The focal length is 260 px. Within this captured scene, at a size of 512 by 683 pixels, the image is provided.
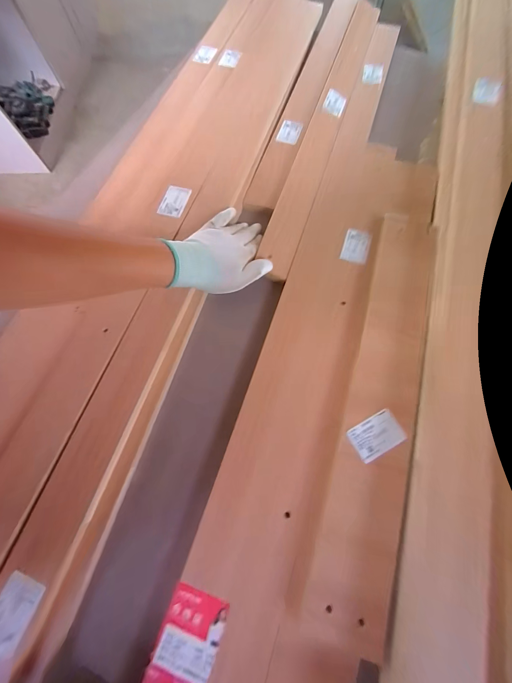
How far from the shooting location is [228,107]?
0.53 m

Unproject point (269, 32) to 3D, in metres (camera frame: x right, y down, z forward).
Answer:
(0.031, -0.728, 0.621)

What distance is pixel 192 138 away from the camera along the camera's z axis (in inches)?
19.46

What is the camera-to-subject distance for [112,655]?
0.28m

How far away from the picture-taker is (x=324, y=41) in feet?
2.10

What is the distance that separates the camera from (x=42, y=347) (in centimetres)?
41.2

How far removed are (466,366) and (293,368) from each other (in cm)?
32.8

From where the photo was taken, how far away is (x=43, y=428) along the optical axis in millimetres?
321

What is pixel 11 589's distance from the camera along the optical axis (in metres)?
0.27

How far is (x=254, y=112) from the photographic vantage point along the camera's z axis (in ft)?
1.71

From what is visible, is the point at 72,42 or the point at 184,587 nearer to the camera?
the point at 184,587

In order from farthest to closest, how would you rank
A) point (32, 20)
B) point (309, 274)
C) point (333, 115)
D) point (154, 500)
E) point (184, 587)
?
point (32, 20), point (333, 115), point (309, 274), point (154, 500), point (184, 587)

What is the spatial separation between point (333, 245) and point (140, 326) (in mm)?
319

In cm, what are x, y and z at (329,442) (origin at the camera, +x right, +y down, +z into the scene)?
(9.0, 12.3, 32.2)

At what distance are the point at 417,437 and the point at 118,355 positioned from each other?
38.6 cm

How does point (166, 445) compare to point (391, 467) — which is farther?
point (166, 445)

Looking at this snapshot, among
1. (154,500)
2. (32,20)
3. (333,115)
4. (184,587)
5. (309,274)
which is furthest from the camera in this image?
(32,20)

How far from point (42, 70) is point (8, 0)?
0.24 meters

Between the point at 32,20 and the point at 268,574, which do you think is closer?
the point at 268,574

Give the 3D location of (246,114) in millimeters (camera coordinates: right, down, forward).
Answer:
(-19, -444, 516)

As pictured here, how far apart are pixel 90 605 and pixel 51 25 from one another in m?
2.32

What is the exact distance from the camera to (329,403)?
345mm

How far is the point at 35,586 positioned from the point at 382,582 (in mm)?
356
